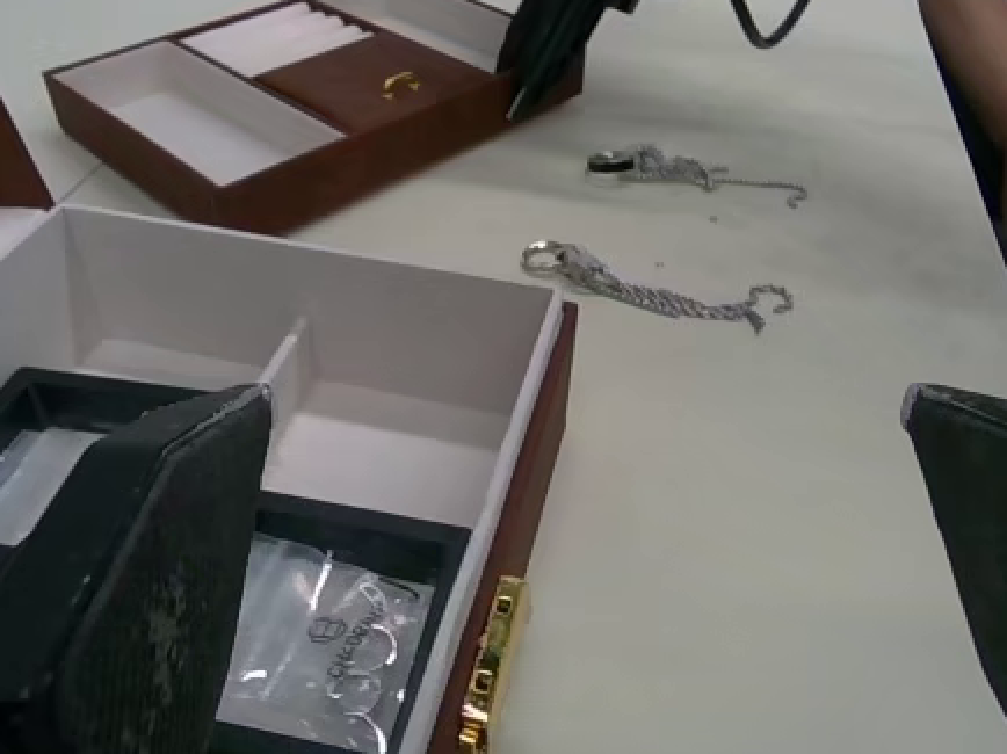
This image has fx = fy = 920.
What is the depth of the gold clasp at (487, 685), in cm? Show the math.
True size ≈ 3.6 cm
Edge pixels: (468, 753), (518, 579)
Size in the image = √((518 − 468)² + (753 − 579)²) = 181 px
Depth = focal length × true size ÷ size in the image = 920 × 3.6 ÷ 181 = 18.3 cm
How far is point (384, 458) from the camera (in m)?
0.276
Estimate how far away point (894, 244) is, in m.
0.383
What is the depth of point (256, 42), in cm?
45.4
